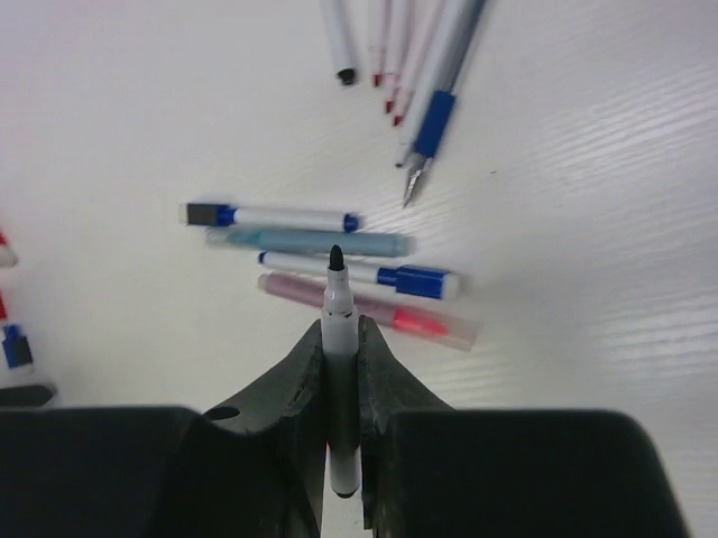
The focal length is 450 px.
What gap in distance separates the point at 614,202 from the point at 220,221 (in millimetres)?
195

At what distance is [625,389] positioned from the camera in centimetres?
18.9

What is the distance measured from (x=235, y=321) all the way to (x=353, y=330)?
0.16 metres

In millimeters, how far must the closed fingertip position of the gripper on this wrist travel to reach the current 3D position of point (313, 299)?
88

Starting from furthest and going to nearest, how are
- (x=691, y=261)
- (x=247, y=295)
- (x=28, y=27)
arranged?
(x=28, y=27)
(x=247, y=295)
(x=691, y=261)

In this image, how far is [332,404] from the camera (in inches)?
4.61

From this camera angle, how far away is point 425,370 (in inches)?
8.70

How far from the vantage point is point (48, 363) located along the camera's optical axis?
0.33 metres

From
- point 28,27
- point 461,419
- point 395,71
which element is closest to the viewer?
point 461,419

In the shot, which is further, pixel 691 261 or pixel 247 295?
pixel 247 295

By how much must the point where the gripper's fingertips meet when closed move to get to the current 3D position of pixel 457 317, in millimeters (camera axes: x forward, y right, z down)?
(63, 51, 3)

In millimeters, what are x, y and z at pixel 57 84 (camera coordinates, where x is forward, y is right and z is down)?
(296, -205, -127)

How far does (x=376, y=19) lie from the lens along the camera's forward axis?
0.682 ft

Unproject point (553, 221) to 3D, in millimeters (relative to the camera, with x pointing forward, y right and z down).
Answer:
(192, 84, -22)

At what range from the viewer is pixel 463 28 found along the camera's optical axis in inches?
7.62

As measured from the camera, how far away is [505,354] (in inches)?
8.11

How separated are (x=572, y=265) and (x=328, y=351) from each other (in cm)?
12.8

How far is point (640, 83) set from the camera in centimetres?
17.5

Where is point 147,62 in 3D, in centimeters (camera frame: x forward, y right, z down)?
(26.6, -12.9, -12.7)

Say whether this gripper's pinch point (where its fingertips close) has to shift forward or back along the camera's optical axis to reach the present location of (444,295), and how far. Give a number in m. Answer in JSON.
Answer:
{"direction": "forward", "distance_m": 0.056}

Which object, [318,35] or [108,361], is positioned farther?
[108,361]

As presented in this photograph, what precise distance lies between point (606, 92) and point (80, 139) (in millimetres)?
311

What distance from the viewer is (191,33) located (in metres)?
0.25

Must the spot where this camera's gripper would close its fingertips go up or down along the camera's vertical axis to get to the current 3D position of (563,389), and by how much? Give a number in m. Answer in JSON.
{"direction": "down", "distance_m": 0.034}

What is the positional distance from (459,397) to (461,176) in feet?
0.35

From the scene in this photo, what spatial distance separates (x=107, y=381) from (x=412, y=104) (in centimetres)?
27.6

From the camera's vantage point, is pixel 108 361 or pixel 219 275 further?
pixel 108 361
